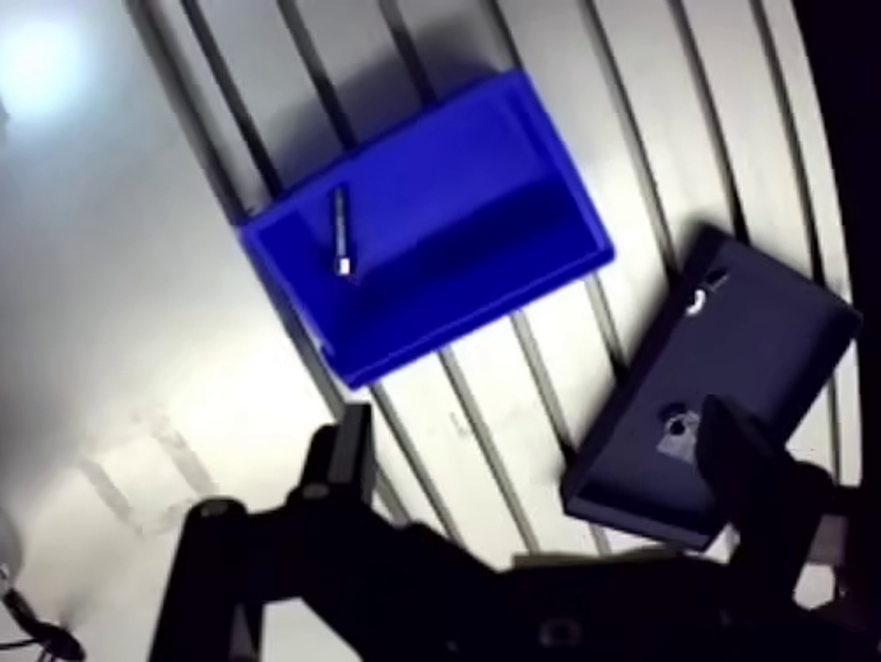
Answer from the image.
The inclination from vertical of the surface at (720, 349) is 89°.
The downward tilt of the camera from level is 65°.
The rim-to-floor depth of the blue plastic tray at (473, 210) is 69 millimeters.
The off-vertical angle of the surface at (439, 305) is 3°.
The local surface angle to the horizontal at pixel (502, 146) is 2°.
